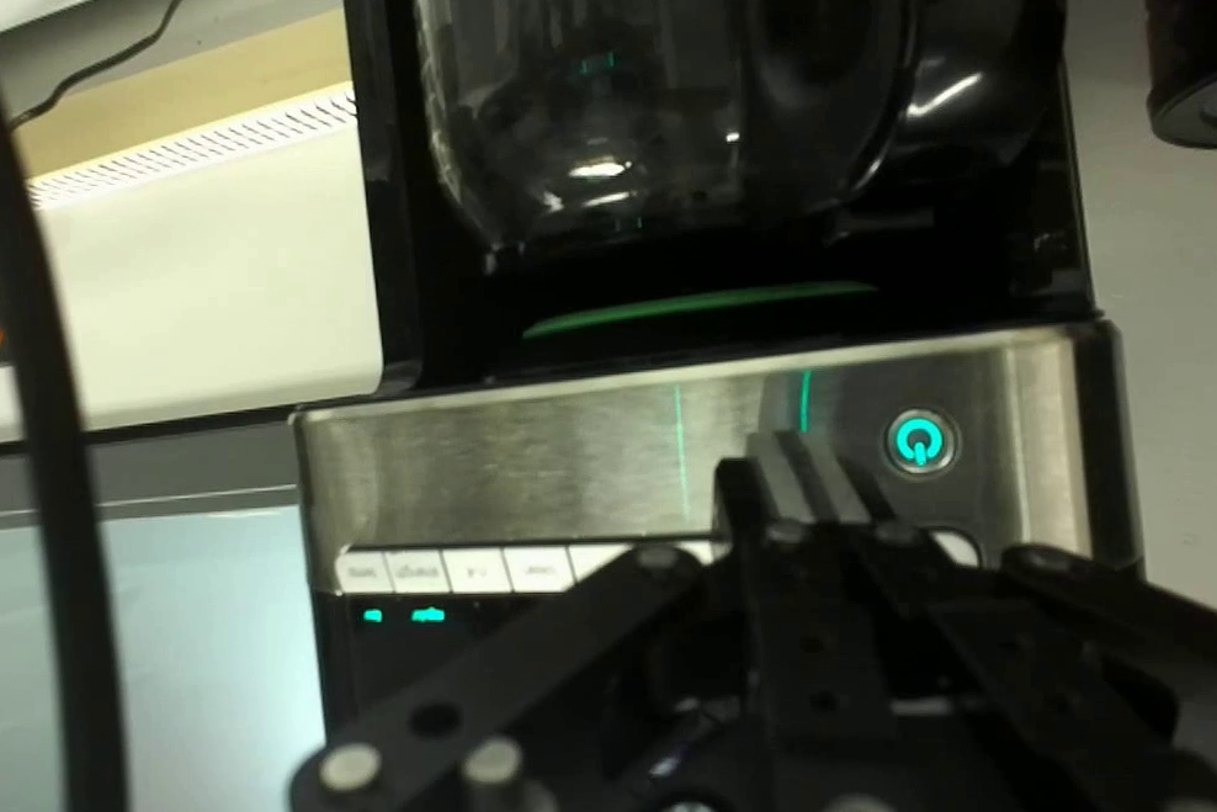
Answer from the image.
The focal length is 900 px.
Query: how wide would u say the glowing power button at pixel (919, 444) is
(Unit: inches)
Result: 0.5
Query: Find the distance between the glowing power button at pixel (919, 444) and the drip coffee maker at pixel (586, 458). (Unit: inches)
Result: 2.7
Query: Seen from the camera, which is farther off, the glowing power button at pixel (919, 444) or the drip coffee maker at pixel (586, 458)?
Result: drip coffee maker
